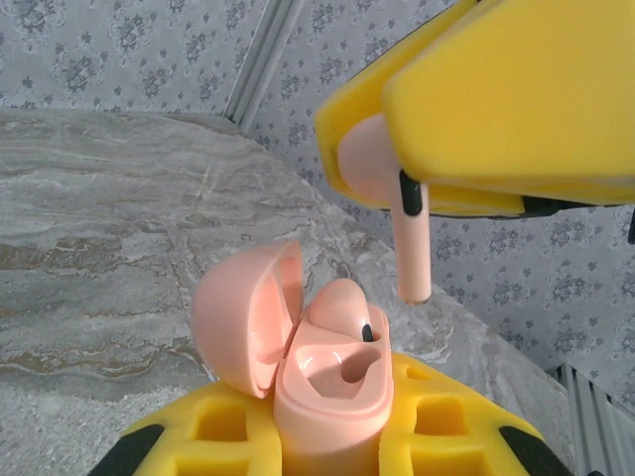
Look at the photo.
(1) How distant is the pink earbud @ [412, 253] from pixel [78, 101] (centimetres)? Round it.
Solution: The 3D distance between pixel [78, 101] and the pink earbud @ [412, 253] comes to 59 centimetres.
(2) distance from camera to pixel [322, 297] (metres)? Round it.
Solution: Measured from the camera, pixel [322, 297] is 0.09 metres away.
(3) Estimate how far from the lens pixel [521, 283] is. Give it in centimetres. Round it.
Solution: Pixel [521, 283] appears at a camera distance of 62 centimetres.
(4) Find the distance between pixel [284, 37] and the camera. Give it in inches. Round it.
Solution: From where the picture was taken, pixel [284, 37] is about 28 inches away.
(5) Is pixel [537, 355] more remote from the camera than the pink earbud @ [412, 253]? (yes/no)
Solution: Yes.
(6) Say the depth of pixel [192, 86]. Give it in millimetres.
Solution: The depth of pixel [192, 86] is 658 millimetres.
